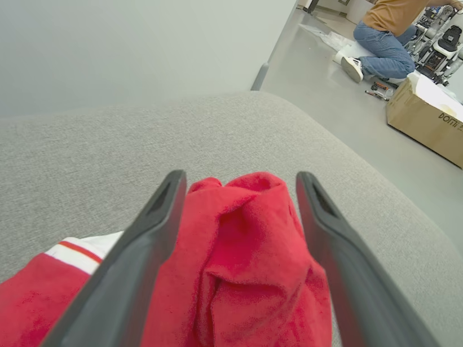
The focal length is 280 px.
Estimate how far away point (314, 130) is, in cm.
55.5
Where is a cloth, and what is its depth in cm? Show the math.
Pixel: (391, 65)
Endpoints: (382, 76), (384, 31)
Apparent span = sqrt((384 - 382)^2 + (76 - 31)^2) = 45 px
True span: about 34.9 cm
Depth = focal length * true span / apparent span = 280 * 34.9 / 45 = 217.2 cm
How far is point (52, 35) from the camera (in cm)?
51.6
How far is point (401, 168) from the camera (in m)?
1.64
